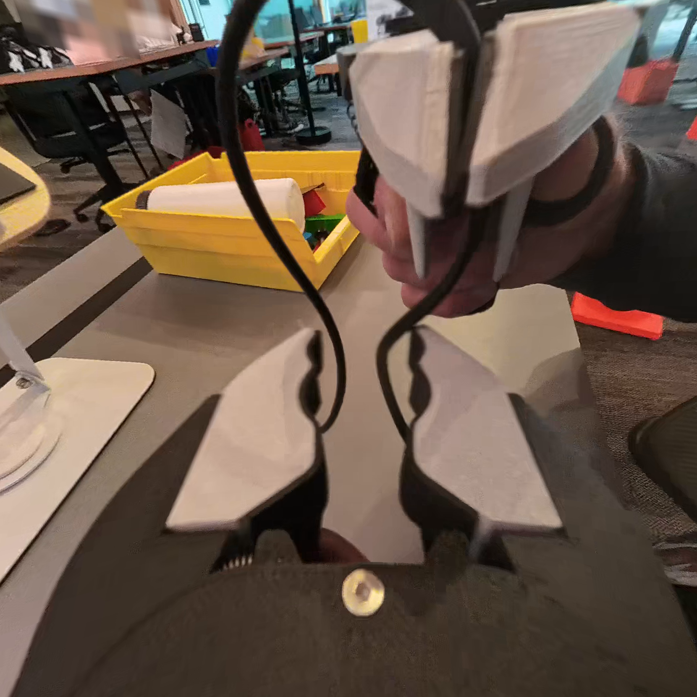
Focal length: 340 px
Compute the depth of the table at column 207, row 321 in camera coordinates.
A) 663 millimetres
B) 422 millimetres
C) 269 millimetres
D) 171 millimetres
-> B
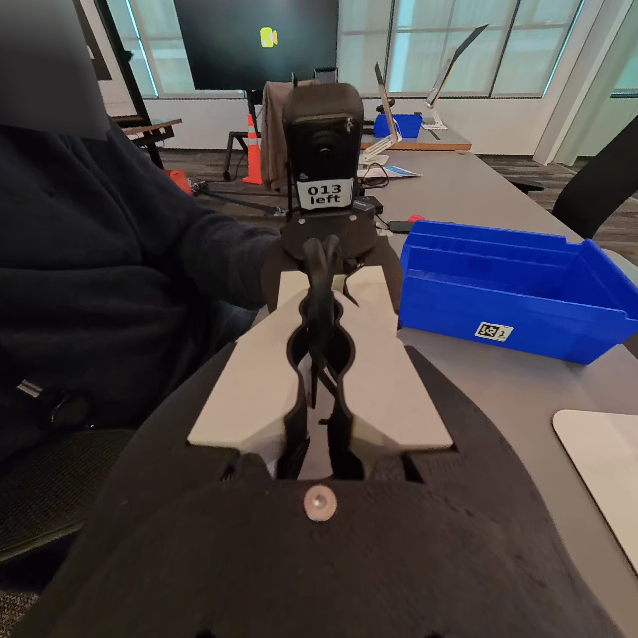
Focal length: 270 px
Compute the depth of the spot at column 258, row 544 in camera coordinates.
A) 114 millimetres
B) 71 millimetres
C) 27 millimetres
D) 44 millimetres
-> D
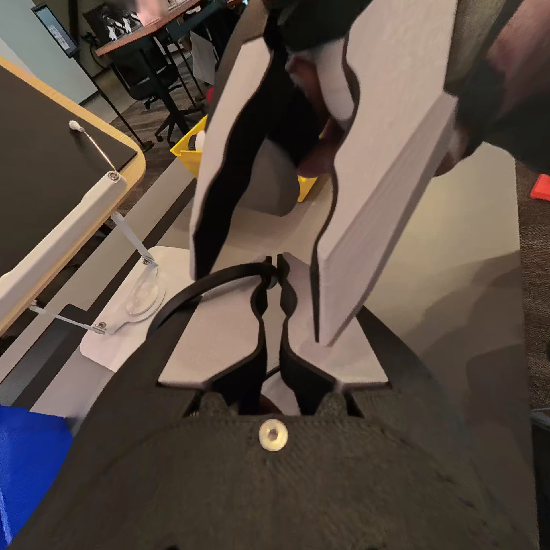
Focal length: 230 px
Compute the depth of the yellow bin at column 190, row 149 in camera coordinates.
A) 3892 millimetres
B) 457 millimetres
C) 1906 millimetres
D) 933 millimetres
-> B
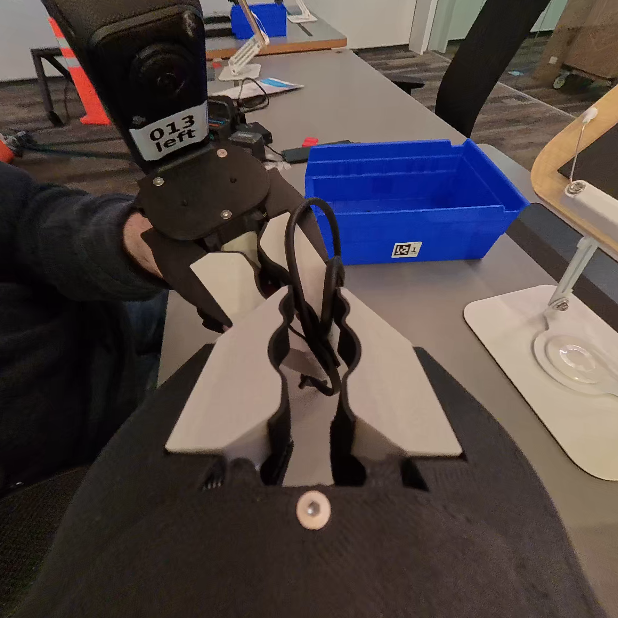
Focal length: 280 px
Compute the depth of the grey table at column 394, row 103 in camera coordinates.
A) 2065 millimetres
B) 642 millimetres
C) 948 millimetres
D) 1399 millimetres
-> C
